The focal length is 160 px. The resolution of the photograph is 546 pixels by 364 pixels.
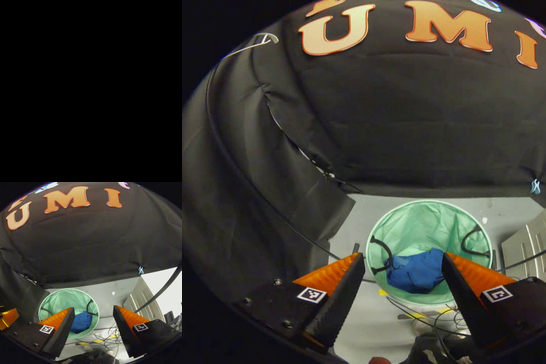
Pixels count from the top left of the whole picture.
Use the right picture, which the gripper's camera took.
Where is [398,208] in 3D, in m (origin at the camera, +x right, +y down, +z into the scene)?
(0.107, 0.098, 0.500)

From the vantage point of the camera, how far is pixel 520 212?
0.75 m

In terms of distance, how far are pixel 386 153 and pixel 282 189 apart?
24.14 inches

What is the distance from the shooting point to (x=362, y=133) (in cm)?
79.7

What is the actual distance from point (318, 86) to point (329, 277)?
0.80 metres

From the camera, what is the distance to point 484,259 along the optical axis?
1.063ft

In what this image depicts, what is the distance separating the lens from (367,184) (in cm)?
112.2

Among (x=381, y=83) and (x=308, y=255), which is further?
(x=308, y=255)

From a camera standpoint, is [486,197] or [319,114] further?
[486,197]

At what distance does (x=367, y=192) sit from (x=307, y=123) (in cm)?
68.1

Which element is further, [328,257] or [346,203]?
[346,203]

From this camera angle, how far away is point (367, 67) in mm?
504

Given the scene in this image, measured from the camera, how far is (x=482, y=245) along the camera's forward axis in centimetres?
36.4

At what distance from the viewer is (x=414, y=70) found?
476mm

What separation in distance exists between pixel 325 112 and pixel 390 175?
0.58 m

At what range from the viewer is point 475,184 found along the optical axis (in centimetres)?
91.6

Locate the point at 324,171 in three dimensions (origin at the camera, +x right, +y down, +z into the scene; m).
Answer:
(-0.256, -0.074, 1.025)
